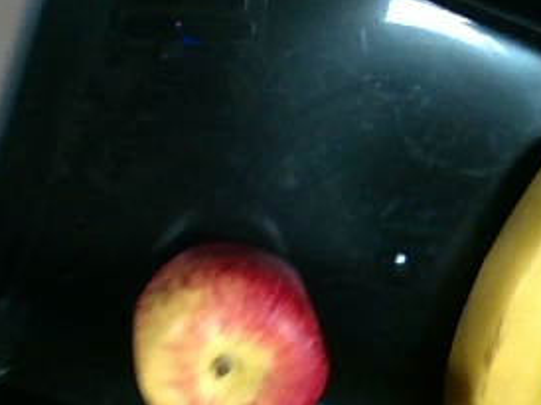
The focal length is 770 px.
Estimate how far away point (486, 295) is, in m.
0.301
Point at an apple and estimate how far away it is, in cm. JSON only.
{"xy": [230, 354], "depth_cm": 26.2}
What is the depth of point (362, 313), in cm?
33.0
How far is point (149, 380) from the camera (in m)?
0.270
